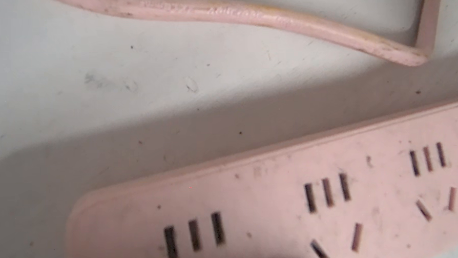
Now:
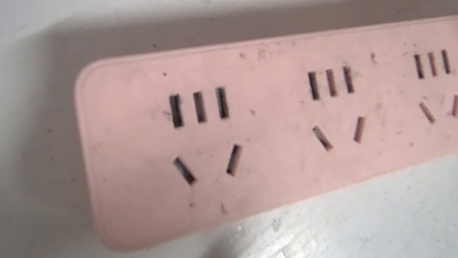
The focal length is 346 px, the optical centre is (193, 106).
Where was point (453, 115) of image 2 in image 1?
[449, 209]
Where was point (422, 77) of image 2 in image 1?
[418, 174]
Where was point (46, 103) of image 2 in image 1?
[27, 215]
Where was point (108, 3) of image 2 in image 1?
[91, 104]
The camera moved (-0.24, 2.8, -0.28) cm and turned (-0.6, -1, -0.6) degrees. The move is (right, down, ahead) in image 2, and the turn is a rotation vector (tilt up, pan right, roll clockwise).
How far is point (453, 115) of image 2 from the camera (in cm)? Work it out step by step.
Same point in image 1: (449, 209)
Lens distortion: small, but non-square pixels can throw off triangulation
Depth by eye ≈ 11.6 cm
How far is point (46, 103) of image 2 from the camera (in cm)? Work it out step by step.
Same point in image 1: (27, 215)
Lens distortion: small, but non-square pixels can throw off triangulation
Depth by eye ≈ 10.2 cm
